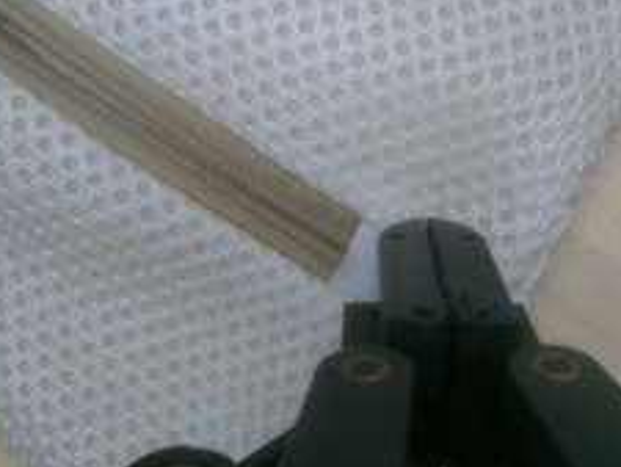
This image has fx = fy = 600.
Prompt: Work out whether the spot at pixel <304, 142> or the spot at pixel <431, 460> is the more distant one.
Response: the spot at pixel <304, 142>

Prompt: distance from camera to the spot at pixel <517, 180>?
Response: 91 millimetres

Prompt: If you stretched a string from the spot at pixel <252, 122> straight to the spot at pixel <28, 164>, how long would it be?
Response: 42 millimetres

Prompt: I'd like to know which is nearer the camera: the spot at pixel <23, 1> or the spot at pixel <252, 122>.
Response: the spot at pixel <252, 122>

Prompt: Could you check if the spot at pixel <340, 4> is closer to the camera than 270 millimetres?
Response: yes

